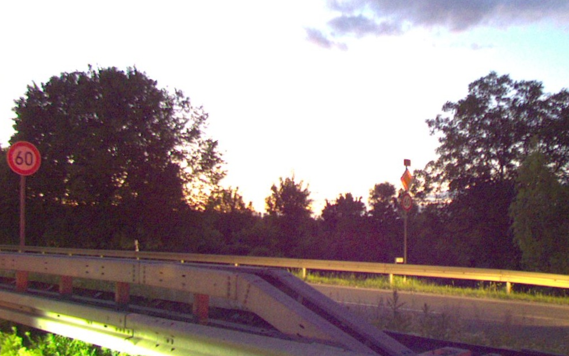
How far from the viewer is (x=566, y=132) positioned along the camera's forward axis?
30572 mm

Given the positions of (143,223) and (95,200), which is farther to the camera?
(143,223)

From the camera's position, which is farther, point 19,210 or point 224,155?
point 19,210

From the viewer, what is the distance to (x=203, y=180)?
3825 centimetres

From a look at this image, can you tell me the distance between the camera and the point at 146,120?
119 ft

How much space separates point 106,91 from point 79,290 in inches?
1186

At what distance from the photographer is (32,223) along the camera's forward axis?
45.7 metres

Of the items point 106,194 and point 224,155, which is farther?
point 224,155

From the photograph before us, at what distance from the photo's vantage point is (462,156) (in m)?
35.5

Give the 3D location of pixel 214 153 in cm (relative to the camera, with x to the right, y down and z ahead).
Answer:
(-430, -145, 3678)

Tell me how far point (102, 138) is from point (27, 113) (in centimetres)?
1050

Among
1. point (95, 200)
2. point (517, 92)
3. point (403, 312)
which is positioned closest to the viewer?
point (403, 312)

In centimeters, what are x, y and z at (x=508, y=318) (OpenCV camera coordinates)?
(435, 263, 1066)

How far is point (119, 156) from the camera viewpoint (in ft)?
112

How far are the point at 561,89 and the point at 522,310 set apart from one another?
78.5 ft

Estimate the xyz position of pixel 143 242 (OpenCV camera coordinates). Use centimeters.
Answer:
(-849, 383, 3570)

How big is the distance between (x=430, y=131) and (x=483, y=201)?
6540 mm

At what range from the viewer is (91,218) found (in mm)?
38204

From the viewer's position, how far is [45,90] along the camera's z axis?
39866 mm

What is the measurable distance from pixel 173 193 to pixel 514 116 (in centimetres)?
2141

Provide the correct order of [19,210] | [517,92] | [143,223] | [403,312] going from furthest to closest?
[19,210] → [143,223] → [517,92] → [403,312]

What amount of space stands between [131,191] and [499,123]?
931 inches

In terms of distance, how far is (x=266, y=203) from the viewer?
43.1m
